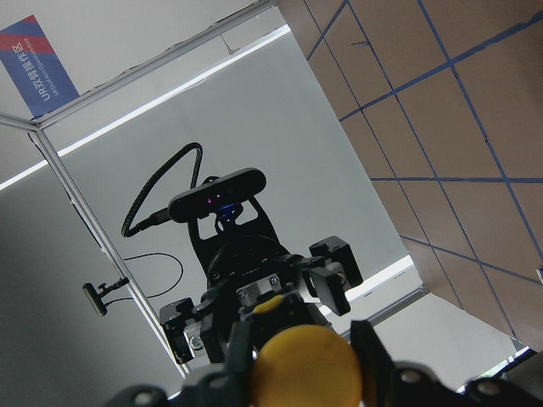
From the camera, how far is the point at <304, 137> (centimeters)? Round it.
Approx. 237 centimeters
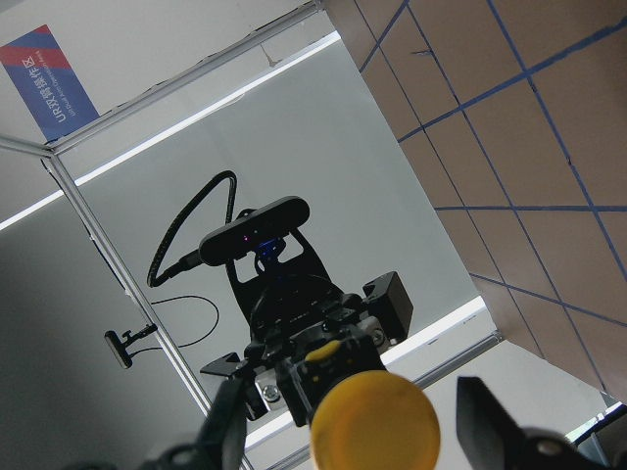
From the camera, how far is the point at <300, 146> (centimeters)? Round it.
Approx. 235 centimeters
